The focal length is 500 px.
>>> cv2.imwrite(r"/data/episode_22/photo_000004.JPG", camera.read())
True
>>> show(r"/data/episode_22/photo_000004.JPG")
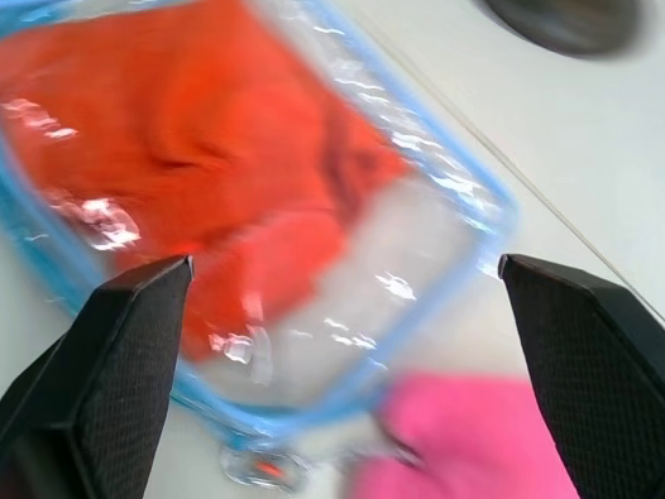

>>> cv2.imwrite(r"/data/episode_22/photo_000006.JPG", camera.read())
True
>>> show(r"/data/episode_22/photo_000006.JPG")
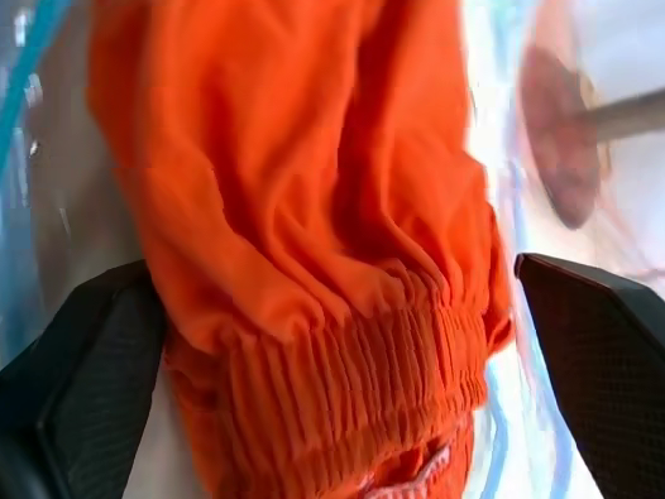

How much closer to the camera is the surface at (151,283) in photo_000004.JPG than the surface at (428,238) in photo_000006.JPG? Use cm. 2.5 cm
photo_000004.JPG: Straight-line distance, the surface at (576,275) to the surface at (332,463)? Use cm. 16.9 cm
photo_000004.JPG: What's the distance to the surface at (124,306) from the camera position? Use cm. 7.0 cm
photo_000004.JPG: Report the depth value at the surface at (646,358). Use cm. 6.5 cm
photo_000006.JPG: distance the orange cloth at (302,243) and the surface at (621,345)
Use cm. 5.0 cm
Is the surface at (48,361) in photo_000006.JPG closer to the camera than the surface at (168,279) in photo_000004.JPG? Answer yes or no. yes
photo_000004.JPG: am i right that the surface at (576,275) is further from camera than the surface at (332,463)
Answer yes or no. no
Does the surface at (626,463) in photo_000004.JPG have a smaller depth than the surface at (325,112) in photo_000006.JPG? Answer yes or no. yes
